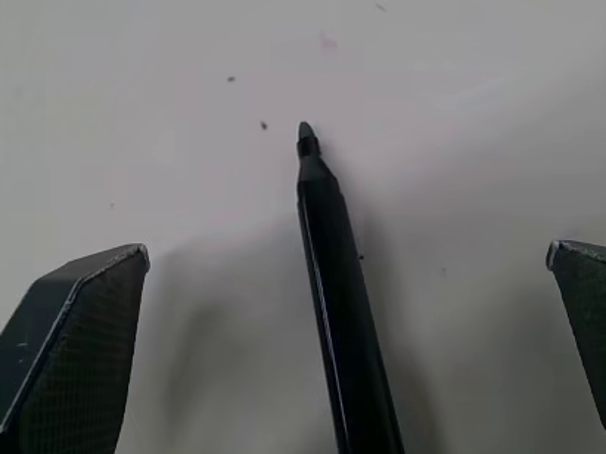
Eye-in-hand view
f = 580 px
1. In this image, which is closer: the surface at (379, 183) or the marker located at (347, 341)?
The marker located at (347, 341).
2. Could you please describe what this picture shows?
A black marker pen with its tip exposed lies on a pale surface with a few dark specks, between two dark gripper fingers.
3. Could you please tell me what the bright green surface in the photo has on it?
The surface is whitish grey, not green; it has a pen and small specks on it.
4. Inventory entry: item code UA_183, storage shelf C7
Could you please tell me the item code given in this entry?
UA_183
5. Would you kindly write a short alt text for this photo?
An uncapped black pen on a pale, speckled surface between gripper fingers.
